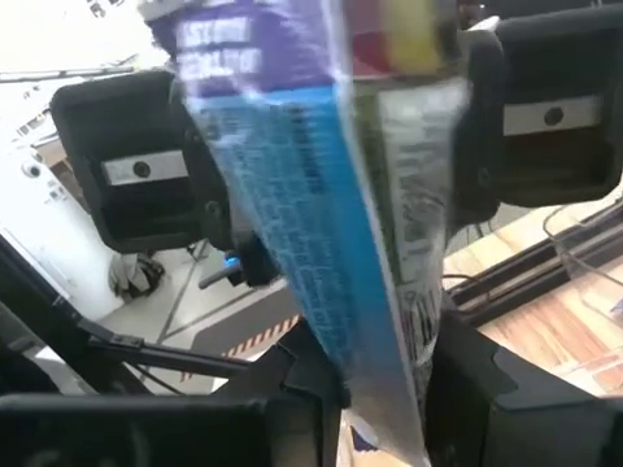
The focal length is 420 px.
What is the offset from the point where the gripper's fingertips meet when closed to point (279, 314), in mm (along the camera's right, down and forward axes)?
(-208, 478, 2487)

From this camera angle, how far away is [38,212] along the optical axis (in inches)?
147.15

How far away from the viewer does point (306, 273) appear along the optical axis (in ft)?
0.21

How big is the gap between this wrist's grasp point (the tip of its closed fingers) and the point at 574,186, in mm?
80

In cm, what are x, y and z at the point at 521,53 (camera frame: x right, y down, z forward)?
(6.3, -5.4, 12.3)

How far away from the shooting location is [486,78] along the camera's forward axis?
11.5 centimetres

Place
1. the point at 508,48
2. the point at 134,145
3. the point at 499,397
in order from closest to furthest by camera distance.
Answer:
the point at 499,397
the point at 508,48
the point at 134,145

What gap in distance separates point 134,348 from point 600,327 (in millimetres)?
529

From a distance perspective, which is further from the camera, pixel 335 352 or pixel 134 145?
pixel 134 145

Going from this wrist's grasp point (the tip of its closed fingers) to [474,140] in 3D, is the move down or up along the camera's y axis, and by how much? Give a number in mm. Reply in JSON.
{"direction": "up", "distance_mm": 47}

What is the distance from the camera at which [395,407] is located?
3.20 inches

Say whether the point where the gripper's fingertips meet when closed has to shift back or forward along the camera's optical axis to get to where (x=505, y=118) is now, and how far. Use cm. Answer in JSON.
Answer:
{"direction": "forward", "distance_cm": 2.1}

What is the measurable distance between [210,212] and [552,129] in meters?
0.11

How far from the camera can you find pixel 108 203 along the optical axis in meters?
0.15

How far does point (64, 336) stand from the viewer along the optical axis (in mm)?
493

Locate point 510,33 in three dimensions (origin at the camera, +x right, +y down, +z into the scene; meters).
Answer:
(0.059, -0.059, 0.121)

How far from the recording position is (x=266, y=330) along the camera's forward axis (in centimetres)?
250.0

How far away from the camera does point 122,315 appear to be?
4.05m

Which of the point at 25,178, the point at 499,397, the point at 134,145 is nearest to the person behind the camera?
the point at 499,397

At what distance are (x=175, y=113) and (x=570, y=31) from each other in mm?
122

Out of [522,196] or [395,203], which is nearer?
[395,203]

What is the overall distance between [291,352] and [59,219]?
14.357 feet

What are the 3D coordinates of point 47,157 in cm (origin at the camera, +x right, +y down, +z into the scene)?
(-229.6, -66.1, 377.4)

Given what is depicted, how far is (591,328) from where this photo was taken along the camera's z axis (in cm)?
43.9

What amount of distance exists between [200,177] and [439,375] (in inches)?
3.71

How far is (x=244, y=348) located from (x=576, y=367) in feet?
7.26

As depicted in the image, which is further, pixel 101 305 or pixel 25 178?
pixel 101 305
